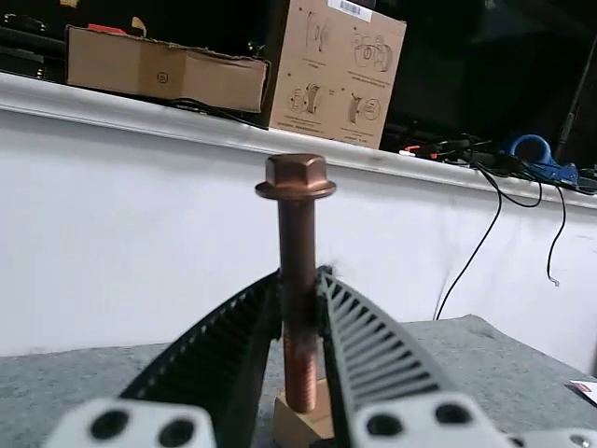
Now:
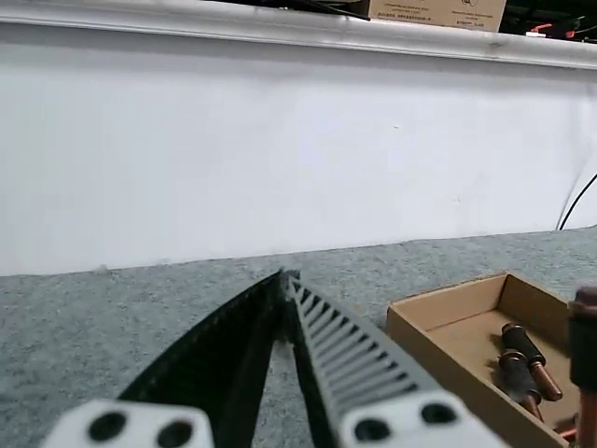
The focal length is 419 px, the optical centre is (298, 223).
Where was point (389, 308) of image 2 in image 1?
[277, 398]
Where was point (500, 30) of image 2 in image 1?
[380, 147]
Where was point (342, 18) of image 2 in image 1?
[244, 125]
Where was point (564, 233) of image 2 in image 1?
[440, 323]
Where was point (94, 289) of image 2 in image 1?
out of view
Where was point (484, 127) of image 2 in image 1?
[368, 226]
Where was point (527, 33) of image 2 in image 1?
[400, 151]
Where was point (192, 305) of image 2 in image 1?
[65, 401]
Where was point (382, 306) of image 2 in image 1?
[272, 396]
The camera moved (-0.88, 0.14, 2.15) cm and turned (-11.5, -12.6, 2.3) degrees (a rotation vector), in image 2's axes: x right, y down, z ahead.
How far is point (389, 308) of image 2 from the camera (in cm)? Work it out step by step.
Match in image 1: (277, 398)
Lens distortion: small
Without the rotation = (277, 398) rotated by (11.5, 12.6, -2.3) degrees = (374, 306)
Parallax in x = 374 - 389 = -15 px
Pixels from centre = 374 - 298 = 76 px
Depth = (focal length * move right - pixels from centre * move ahead) / parallax = (419 * (-0.88) - 76 * 2.15) / (-15) = (-368.72 - 163.4) / (-15) = -532.12 / (-15) = 35.5 cm
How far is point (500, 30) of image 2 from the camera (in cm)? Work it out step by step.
Match in image 1: (380, 147)
Lens distortion: small
Without the rotation = (380, 147) rotated by (11.5, 12.6, -2.3) degrees = (485, 40)
Parallax in x = 485 - 500 = -15 px
Pixels from centre = 485 - 298 = 187 px
Depth = (focal length * move right - pixels from centre * move ahead) / parallax = (419 * (-0.88) - 187 * 2.15) / (-15) = (-368.72 - 402.05) / (-15) = -770.77 / (-15) = 51.4 cm
